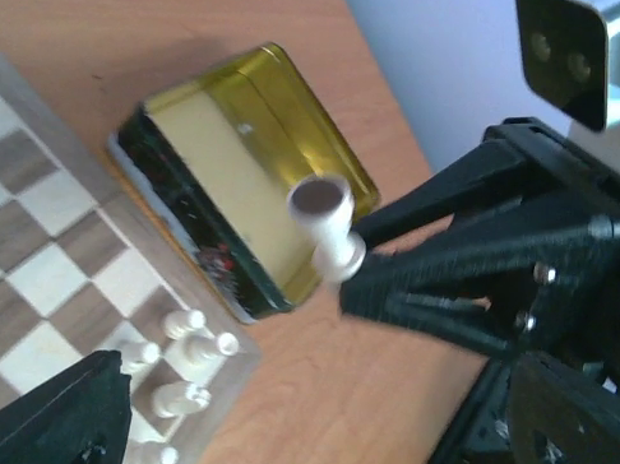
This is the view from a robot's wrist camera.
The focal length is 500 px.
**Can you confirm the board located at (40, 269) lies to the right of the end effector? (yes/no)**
no

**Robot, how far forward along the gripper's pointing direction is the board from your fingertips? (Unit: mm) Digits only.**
143

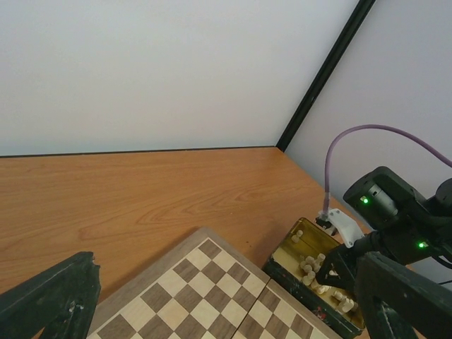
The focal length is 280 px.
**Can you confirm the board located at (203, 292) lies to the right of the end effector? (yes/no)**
no

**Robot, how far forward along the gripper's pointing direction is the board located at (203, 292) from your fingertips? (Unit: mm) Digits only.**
202

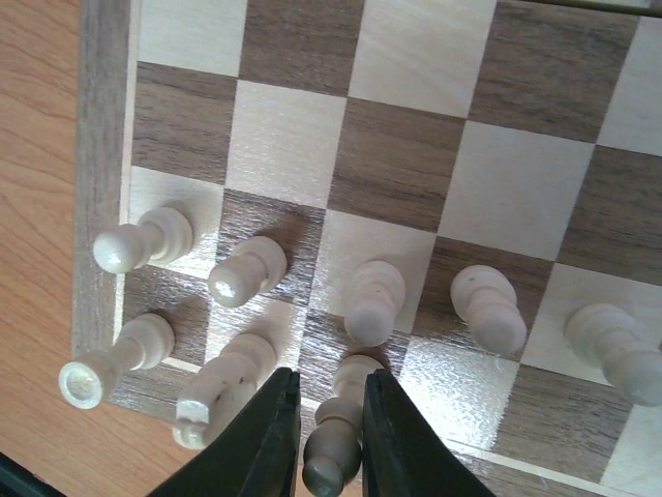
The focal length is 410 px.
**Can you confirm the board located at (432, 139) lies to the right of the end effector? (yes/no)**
yes

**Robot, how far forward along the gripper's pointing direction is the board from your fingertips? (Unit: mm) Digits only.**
34

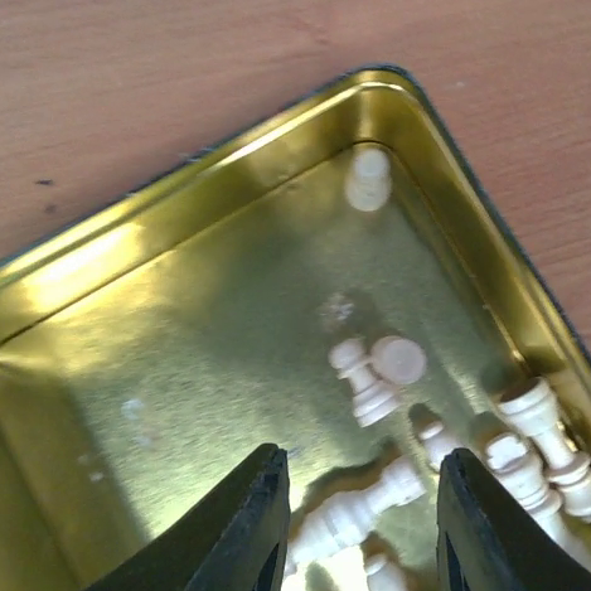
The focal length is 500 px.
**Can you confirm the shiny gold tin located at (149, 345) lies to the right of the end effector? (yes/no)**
no

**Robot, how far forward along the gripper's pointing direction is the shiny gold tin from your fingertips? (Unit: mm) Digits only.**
74

